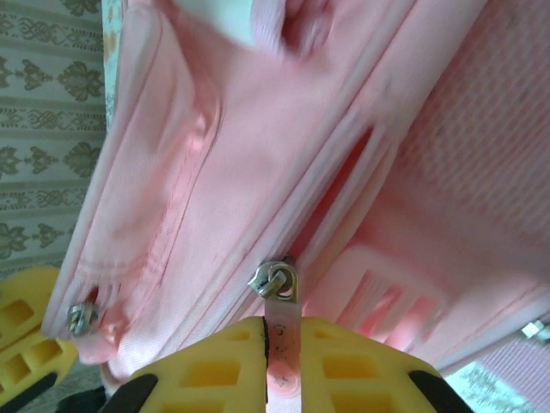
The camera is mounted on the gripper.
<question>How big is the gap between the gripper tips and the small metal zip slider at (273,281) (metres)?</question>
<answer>0.016 metres</answer>
